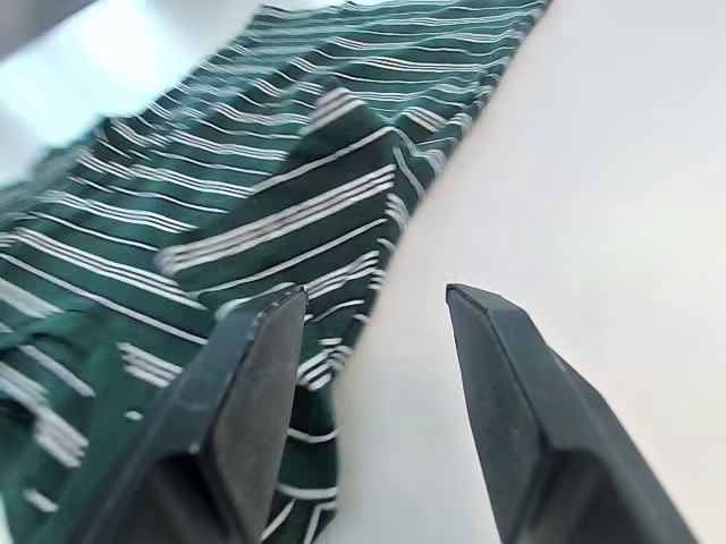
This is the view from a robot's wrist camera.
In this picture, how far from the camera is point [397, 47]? about 10.9in
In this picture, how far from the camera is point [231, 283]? about 6.3in
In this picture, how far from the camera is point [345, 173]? about 6.4in
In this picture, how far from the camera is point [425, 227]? about 6.8in
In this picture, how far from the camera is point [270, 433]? about 2.9in
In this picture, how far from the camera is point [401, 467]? about 4.6in
